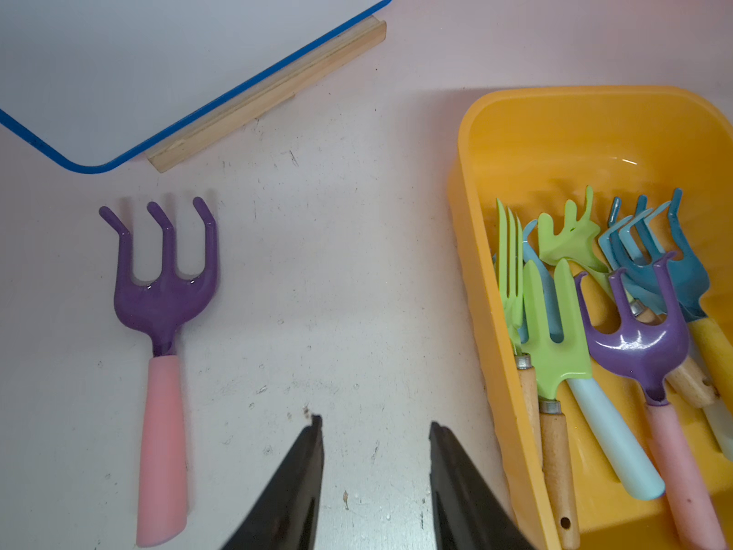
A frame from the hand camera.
sideways and vertical correction to aim the gripper at the pink handle at [163, 497]? Roughly is fine.
Answer: left: 13 centimeters; down: 11 centimeters
how far do I still have to push forward to be even with the pink handle at [163, 497]
Roughly is fine.
Answer: 5 centimeters
